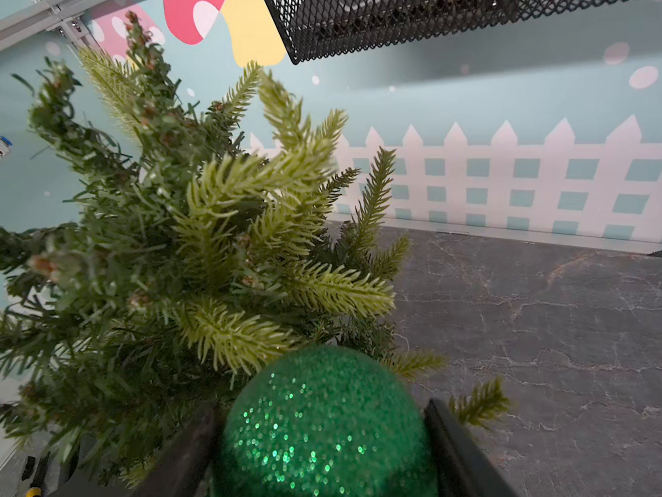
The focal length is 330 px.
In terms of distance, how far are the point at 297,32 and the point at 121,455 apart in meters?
0.27

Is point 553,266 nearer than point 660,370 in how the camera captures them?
No

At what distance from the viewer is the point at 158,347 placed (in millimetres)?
163

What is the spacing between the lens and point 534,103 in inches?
15.24

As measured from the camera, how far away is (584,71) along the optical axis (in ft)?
1.14

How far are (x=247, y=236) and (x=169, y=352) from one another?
0.276ft

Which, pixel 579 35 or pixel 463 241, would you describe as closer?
pixel 579 35

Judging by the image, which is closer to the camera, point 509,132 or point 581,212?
point 509,132

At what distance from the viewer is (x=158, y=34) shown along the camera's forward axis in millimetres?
527

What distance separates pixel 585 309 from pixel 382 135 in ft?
1.12

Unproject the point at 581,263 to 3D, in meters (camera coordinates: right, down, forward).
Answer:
(0.332, 0.019, 0.435)

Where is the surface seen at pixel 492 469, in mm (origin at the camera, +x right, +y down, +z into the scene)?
(31, 40, 64)

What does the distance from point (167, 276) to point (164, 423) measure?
0.08 m

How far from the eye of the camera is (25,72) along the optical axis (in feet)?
1.71

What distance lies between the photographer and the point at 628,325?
1.233ft

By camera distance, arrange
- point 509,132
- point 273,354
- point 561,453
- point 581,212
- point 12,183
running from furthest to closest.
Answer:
point 12,183 → point 581,212 → point 509,132 → point 561,453 → point 273,354

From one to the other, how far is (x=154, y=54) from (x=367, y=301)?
128mm

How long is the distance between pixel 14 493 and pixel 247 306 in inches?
24.10

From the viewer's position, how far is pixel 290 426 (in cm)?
7.3

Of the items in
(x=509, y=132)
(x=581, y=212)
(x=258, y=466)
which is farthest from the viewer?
(x=581, y=212)

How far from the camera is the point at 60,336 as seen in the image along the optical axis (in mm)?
128

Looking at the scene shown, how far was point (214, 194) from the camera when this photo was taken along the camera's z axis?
99 millimetres

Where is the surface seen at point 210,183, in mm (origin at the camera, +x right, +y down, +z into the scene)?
(-37, -18, 97)
